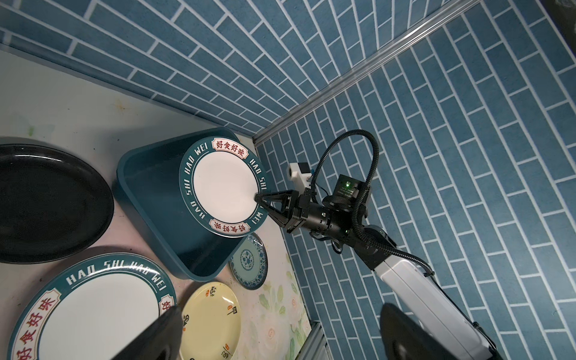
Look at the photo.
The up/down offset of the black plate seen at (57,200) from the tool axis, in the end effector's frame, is 1.6 inches down.
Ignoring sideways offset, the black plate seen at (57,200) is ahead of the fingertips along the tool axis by 7.5 inches.
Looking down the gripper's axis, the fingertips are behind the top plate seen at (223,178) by 11.3 inches.
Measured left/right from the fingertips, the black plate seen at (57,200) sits 12.1 inches left.
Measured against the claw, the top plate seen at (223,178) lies left.
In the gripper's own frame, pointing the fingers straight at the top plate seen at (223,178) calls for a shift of 4.0 inches left and 2.0 inches down.
